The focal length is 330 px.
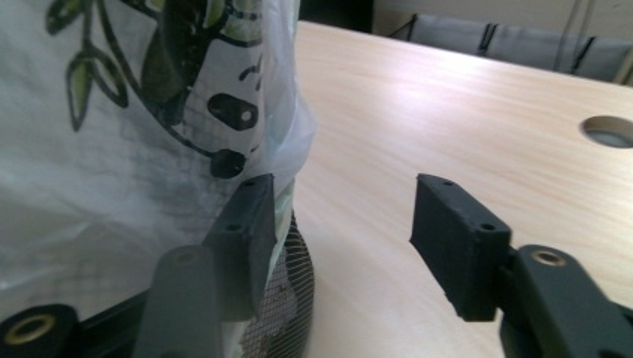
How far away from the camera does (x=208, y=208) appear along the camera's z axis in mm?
112

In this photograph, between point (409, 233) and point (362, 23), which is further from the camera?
point (362, 23)

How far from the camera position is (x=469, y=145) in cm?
32.5

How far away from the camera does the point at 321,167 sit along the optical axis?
337 mm

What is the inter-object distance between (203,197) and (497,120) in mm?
336

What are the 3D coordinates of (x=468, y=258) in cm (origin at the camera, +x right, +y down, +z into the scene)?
(3.4, 1.8, 7.3)

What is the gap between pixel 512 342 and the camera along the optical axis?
0.066 m

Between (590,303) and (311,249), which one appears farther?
(311,249)

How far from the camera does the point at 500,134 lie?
0.327 meters

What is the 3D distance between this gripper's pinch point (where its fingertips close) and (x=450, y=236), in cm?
4.1

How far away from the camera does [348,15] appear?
1489mm

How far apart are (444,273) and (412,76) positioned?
1.287 feet

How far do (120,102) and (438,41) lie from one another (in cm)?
210.1

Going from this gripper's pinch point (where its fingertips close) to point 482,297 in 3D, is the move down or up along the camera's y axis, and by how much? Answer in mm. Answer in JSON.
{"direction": "down", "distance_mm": 21}

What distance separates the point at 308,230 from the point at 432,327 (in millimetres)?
122

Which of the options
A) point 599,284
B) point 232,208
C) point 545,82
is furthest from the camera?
point 545,82

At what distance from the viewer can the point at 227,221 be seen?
0.250ft

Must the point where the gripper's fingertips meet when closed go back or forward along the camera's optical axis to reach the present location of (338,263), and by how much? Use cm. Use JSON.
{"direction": "forward", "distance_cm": 14.5}

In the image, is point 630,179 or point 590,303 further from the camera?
point 630,179

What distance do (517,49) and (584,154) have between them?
5.662ft

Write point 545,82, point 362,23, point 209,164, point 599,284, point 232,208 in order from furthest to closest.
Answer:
point 362,23
point 545,82
point 599,284
point 209,164
point 232,208

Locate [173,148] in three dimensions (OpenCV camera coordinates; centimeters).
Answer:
(-4.2, -0.9, 9.6)

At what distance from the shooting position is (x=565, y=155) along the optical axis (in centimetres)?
29.5

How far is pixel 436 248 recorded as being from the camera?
88 mm

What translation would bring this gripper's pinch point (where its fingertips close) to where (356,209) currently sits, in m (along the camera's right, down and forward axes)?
(0.027, 0.021, 0.179)

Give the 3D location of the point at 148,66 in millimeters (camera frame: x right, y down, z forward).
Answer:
(-44, -29, 85)

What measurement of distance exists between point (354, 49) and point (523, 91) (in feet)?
0.818
